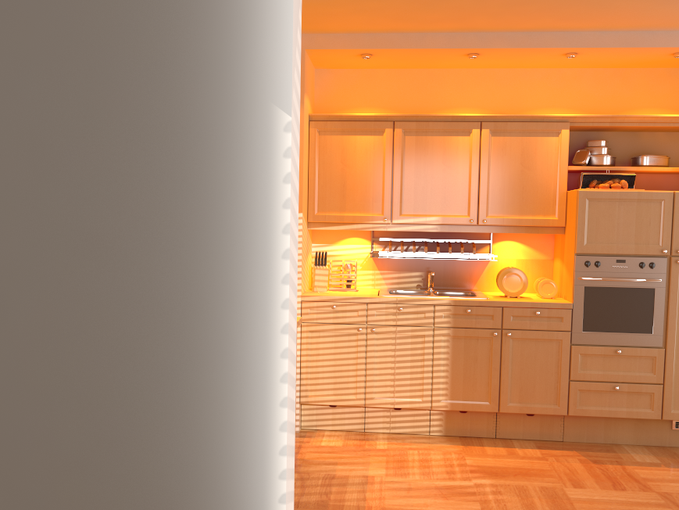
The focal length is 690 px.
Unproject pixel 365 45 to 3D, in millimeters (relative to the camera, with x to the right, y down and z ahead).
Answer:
(169, -1377, 4604)

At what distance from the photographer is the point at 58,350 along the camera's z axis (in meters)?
1.17

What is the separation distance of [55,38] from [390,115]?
386 centimetres

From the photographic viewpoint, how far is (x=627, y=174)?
469 cm

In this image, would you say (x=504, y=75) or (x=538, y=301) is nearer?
(x=538, y=301)

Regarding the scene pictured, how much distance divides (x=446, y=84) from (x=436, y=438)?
255 centimetres

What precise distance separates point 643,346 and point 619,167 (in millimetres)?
1223

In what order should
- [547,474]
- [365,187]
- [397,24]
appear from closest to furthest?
[547,474], [397,24], [365,187]

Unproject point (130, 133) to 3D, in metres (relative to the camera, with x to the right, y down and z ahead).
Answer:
(-0.35, -0.20, 1.14)

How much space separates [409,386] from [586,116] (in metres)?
2.19

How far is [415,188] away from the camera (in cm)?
490

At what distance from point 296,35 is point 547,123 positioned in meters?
3.98

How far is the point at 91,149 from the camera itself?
1145 millimetres

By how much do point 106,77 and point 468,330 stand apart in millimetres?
3805

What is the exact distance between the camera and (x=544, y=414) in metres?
4.63

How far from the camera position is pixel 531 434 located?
186 inches

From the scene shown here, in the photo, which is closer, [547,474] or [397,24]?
[547,474]

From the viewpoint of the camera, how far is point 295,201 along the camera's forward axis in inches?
46.7

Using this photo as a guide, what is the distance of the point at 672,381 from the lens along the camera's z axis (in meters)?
4.56

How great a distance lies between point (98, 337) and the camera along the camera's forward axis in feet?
3.81

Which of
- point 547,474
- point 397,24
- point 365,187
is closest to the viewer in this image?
point 547,474

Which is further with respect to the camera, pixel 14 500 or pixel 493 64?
pixel 493 64

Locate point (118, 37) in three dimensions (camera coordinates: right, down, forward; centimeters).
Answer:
(-36, -36, 113)
